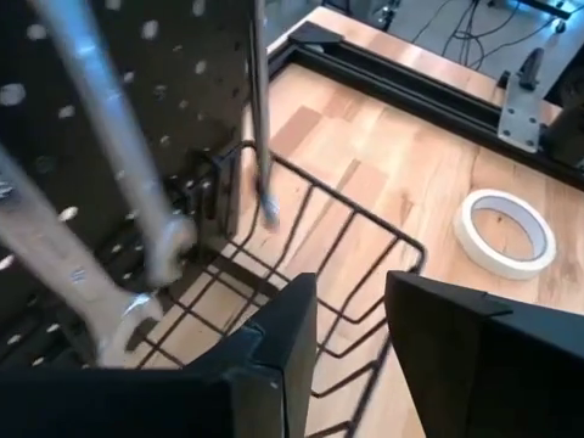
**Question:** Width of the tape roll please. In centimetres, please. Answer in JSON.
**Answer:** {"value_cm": 9.9}

